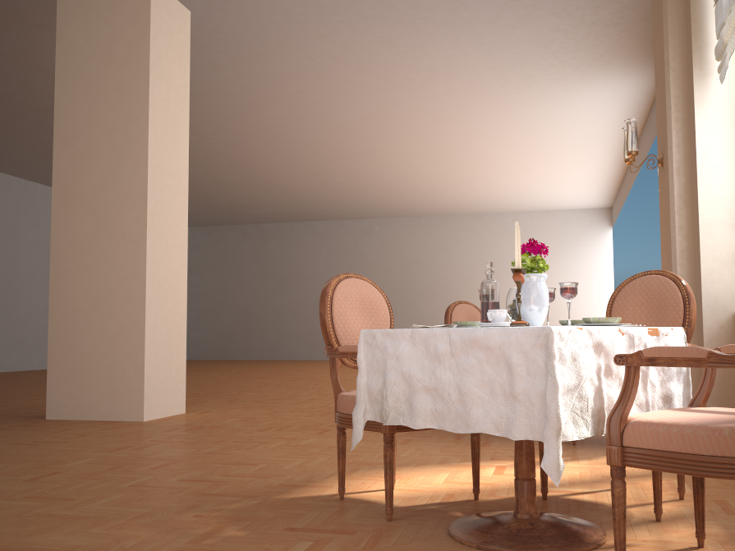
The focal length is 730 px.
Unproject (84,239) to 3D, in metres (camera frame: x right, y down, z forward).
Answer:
(-2.31, -0.30, 6.02)

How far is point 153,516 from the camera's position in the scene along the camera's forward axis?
105 inches

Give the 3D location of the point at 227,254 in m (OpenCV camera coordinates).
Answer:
(-4.15, -0.63, 21.76)

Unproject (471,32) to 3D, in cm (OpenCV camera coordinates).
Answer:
(115, -269, 806)

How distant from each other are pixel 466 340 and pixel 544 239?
17.9m

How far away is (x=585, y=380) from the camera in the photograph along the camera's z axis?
1989 mm

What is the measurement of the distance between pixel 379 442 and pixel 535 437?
8.79ft

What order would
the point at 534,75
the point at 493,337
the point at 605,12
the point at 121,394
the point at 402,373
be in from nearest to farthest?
the point at 493,337
the point at 402,373
the point at 121,394
the point at 605,12
the point at 534,75

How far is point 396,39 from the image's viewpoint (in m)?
8.25

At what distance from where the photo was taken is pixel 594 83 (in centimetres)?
966

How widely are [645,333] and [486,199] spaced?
15852 mm

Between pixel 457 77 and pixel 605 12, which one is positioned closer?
pixel 605 12

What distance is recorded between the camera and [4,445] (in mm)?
4534

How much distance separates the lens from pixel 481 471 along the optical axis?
3490mm

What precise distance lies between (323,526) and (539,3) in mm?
6333

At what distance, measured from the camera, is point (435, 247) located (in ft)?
66.1

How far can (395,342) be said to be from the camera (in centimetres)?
235

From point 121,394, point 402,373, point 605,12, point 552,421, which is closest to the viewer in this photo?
point 552,421

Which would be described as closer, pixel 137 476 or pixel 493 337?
pixel 493 337

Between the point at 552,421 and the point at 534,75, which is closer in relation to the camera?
the point at 552,421

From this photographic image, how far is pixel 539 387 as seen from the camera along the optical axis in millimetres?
1924

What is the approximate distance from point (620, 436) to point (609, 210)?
18.2 meters

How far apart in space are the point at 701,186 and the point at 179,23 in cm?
453
